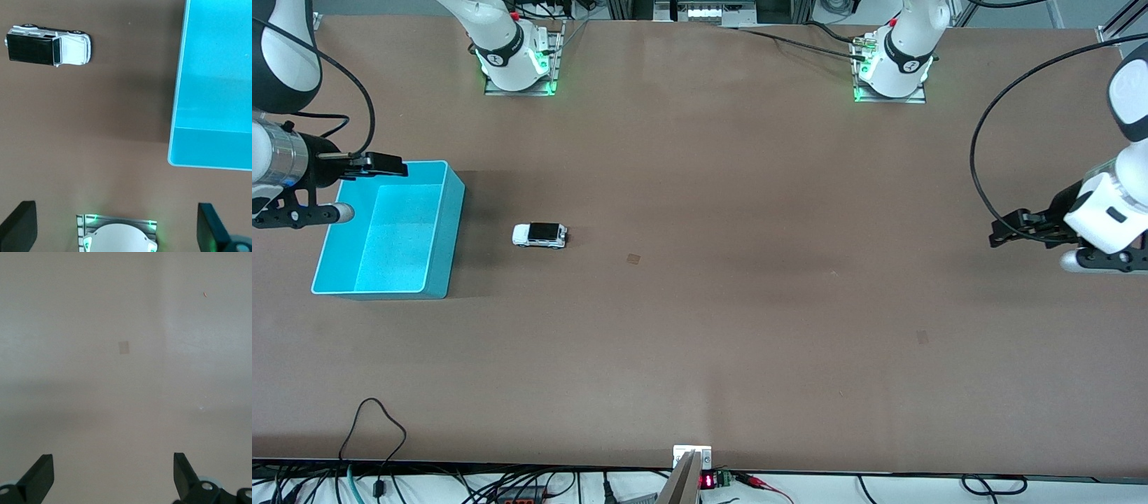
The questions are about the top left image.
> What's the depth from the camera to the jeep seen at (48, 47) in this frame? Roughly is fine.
41cm.
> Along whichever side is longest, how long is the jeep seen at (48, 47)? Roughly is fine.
13cm.
